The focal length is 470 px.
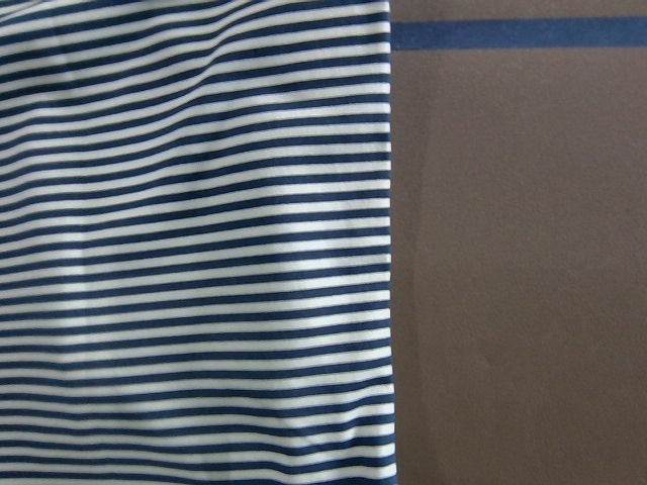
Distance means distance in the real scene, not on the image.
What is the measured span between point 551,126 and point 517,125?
1.1cm

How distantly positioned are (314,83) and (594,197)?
10.3 centimetres

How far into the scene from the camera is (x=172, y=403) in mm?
166

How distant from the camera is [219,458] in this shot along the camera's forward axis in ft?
0.53

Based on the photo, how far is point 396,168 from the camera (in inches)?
6.59

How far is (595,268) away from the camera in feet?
0.52

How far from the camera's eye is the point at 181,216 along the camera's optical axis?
0.17 metres

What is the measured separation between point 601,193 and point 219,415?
0.496 feet

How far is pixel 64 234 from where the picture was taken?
179 millimetres

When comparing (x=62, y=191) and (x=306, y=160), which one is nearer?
(x=306, y=160)

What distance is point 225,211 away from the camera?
0.545 feet

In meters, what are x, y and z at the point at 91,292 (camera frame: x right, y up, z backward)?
(-0.088, -0.019, -0.176)

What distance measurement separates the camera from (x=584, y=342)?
157 mm

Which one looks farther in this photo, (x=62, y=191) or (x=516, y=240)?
(x=62, y=191)

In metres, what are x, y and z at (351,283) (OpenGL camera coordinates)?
(0.009, -0.014, -0.159)

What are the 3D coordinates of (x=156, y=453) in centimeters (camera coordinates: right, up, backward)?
(-6.0, -7.6, -16.7)

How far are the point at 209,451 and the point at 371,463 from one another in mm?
56

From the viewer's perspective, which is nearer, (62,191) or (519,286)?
(519,286)

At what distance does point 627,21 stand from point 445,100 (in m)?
0.07

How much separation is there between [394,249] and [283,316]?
4.6cm

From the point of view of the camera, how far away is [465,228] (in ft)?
0.54
